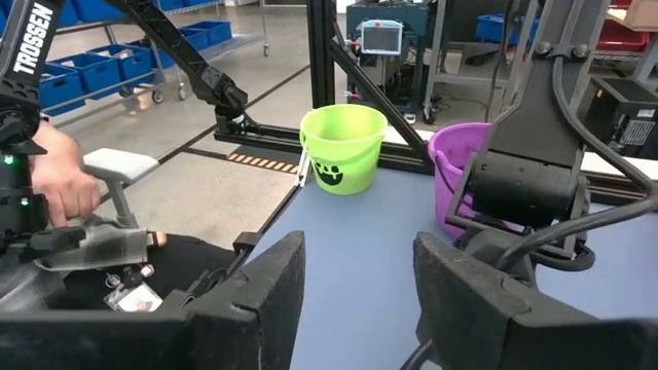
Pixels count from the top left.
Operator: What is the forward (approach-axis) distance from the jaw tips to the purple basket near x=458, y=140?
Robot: 401 mm.
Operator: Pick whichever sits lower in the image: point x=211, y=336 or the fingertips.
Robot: Point x=211, y=336.
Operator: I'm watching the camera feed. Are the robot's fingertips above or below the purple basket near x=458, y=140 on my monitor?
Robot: Below.
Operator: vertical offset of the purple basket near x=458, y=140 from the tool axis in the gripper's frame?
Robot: Down by 55 mm.
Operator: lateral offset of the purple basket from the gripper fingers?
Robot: Right by 182 mm.
